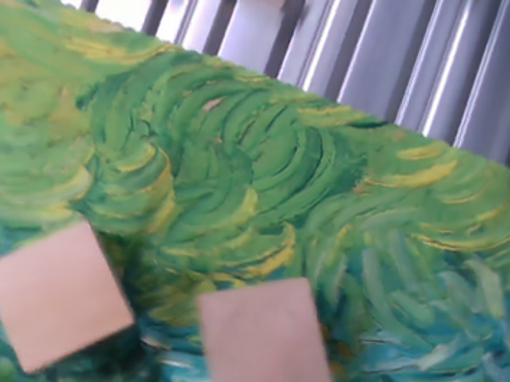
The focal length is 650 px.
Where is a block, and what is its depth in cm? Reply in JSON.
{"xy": [260, 322], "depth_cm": 33.2}
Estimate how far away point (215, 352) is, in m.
0.330
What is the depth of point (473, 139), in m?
0.407
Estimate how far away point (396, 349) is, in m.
0.394
